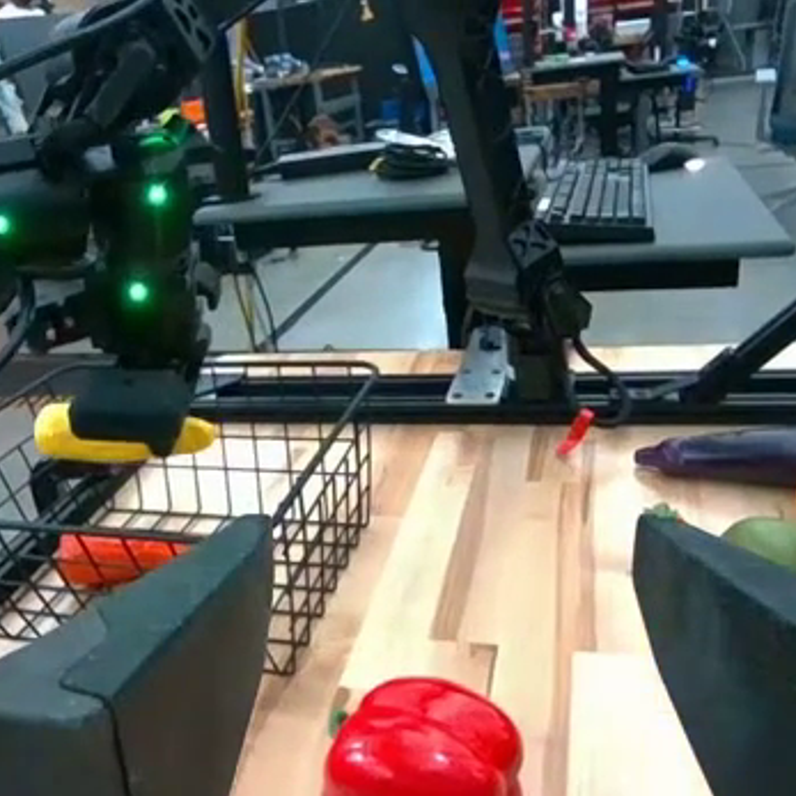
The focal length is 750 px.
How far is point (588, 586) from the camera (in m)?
0.48
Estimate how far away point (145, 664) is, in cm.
6.5
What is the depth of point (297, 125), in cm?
522.8
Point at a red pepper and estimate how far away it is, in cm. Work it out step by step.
Pixel: (425, 744)
Edge pixels: (331, 750), (521, 750)
Size in pixels = 521 − 331 = 190 px
Physical size ≈ 8.2 cm
Depth = focal length × physical size ÷ size in pixels = 750 × 8.2 ÷ 190 = 32.4 cm
